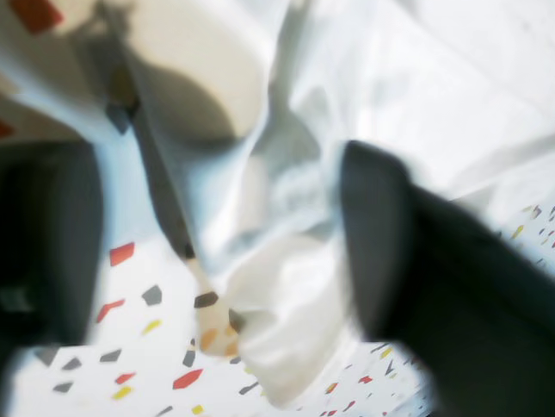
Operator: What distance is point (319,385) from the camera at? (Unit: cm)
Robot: 29.5 cm
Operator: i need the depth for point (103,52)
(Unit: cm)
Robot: 8.9 cm
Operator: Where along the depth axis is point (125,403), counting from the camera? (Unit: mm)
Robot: 182 mm
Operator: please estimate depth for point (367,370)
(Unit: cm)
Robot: 33.3 cm
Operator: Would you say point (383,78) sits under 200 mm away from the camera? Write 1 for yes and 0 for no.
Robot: 1
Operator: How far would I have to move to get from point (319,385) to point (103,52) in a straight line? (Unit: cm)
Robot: 25.4 cm
